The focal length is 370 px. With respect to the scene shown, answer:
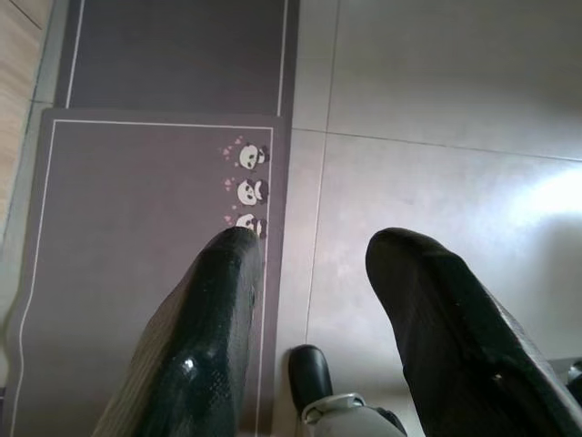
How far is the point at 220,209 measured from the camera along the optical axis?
2.229 ft

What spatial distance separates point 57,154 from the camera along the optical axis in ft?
2.279

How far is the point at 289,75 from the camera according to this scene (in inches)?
27.85

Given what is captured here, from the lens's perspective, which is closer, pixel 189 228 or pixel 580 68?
pixel 189 228

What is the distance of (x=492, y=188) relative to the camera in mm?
703

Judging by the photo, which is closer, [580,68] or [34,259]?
[34,259]

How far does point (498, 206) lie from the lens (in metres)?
0.699

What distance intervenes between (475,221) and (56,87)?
33.47 inches

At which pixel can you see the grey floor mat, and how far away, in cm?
(136, 228), 67.9 cm

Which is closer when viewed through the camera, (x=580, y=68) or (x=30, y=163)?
(x=30, y=163)

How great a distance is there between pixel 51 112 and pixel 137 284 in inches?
14.79

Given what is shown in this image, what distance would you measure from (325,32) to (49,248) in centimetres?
67.4

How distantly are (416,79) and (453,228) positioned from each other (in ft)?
1.003

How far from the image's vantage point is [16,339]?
66.2 centimetres

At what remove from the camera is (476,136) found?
71.9cm

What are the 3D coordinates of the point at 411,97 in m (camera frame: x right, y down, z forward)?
(0.235, -0.239, 0.721)

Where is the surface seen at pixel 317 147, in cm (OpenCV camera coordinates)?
(4.7, -13.4, 69.6)

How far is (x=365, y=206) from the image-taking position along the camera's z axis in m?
0.688
